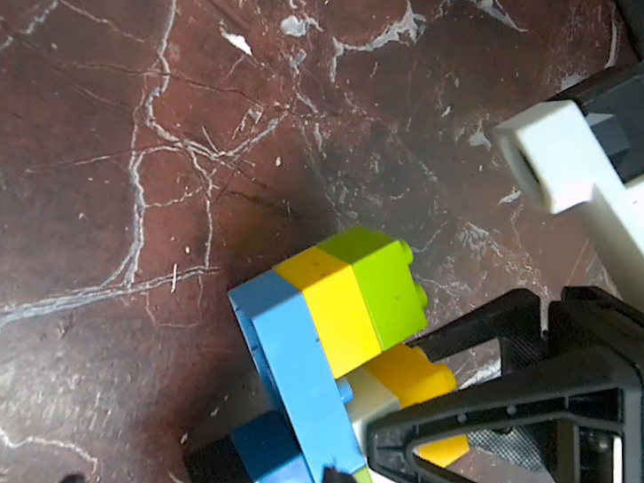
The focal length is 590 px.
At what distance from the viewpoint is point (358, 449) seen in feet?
0.71

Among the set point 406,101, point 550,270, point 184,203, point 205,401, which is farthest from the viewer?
point 550,270

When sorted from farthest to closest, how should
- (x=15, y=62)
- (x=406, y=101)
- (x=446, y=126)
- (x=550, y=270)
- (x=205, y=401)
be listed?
1. (x=550, y=270)
2. (x=446, y=126)
3. (x=406, y=101)
4. (x=205, y=401)
5. (x=15, y=62)

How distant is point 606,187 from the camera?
0.685 feet

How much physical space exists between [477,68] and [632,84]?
0.402ft

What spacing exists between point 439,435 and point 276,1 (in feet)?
0.48

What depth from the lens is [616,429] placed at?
200 mm

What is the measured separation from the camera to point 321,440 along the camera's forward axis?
210 millimetres

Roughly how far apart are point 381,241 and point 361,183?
6.2 cm

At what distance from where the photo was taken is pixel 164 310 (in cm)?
20.3

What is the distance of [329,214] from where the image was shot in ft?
0.85

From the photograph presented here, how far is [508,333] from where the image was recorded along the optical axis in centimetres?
26.2

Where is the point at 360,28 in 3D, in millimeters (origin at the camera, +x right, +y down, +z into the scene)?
(15, -83, 245)

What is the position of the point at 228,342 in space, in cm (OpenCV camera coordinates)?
(-3.7, 3.6, 23.2)

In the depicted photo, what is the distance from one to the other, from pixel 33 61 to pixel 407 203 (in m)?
0.20

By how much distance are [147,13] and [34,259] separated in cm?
7.6

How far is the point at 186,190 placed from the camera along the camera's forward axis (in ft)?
0.65

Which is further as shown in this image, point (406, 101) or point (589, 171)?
point (406, 101)

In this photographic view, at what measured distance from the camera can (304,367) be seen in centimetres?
19.9

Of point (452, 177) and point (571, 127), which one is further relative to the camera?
point (452, 177)

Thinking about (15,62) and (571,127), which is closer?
(15,62)

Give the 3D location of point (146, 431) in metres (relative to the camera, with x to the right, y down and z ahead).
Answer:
(-0.063, 0.062, 0.210)

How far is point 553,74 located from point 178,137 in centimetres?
28.3
